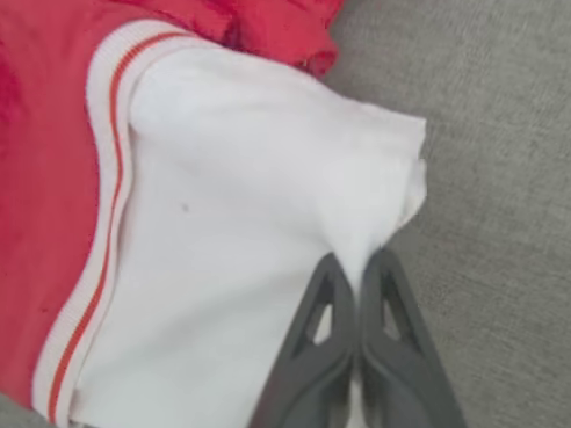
- point 19,179 or point 147,193 farther away: Point 19,179
- point 113,108 distance from lens: 14.8 centimeters
- distance point 23,374 to point 51,72: 8.7 centimeters
- point 412,95 camera distance: 18.2 centimeters
- point 51,72 camera range: 16.9 centimeters
- line length point 412,95 to point 543,371: 9.1 centimeters
- point 23,374 depth value: 17.7 centimeters
